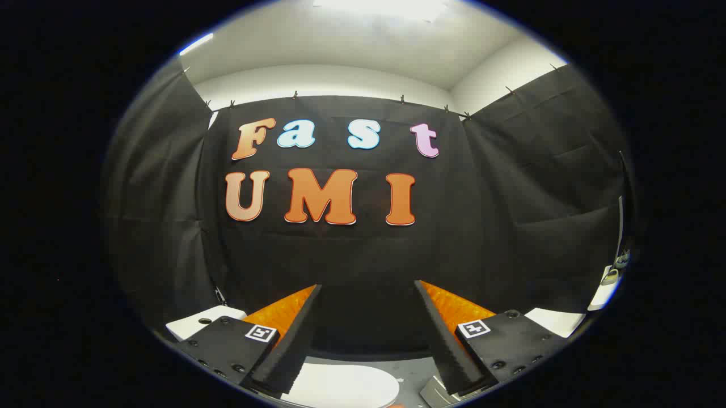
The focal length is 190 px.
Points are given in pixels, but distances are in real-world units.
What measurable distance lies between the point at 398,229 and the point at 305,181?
568 millimetres

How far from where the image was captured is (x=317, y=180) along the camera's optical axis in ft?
3.060

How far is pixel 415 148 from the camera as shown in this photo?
1054 millimetres

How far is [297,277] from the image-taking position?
86.1cm

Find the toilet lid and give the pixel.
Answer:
(340, 385)

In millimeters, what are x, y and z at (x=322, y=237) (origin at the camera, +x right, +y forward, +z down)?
(-227, 894, 146)

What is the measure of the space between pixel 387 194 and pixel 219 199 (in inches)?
40.59

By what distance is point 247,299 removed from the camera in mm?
839

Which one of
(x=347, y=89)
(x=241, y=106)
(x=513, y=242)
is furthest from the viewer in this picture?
(x=347, y=89)

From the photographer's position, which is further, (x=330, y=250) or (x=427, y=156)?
(x=427, y=156)

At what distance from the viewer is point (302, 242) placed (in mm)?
879

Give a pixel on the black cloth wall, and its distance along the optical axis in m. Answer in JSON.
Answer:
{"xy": [363, 255], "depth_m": 0.908}

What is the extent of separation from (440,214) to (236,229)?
1175mm

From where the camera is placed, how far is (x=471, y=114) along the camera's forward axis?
3.646 ft

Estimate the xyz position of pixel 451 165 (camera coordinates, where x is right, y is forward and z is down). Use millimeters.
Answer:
(524, 1061, -332)

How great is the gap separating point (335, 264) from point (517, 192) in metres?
1.112

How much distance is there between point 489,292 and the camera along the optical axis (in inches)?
34.20

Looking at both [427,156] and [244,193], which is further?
[427,156]

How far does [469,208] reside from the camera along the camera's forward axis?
1.005 meters
